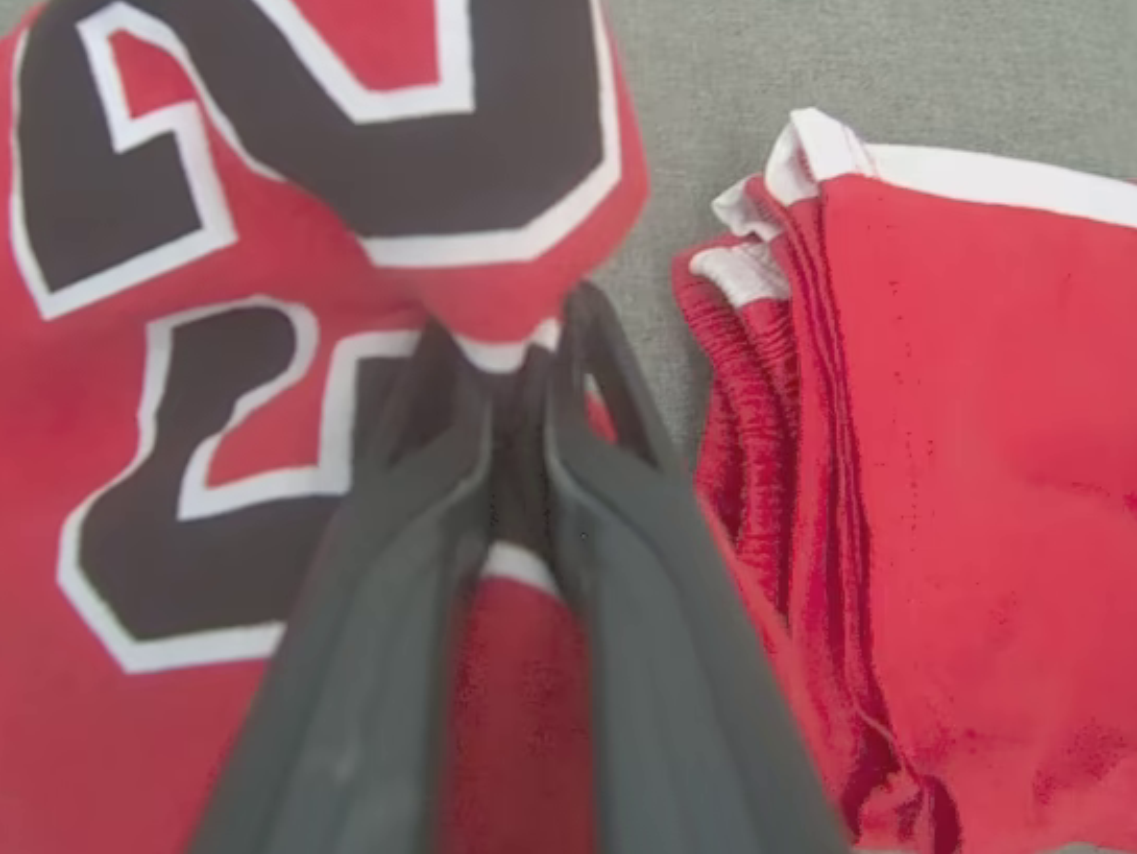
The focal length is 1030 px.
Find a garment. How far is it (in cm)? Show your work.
Location: (985, 429)
Edge pixels: (888, 146), (1113, 845)
Span in pixels = √((1113 − 888)² + (845 − 146)²) = 734 px
Physical span ≈ 15.5 cm
Depth = focal length × physical span ÷ span in pixels = 1030 × 15.5 ÷ 734 = 21.8 cm
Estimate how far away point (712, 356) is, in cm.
23.3
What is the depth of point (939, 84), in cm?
30.8
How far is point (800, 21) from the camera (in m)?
0.30
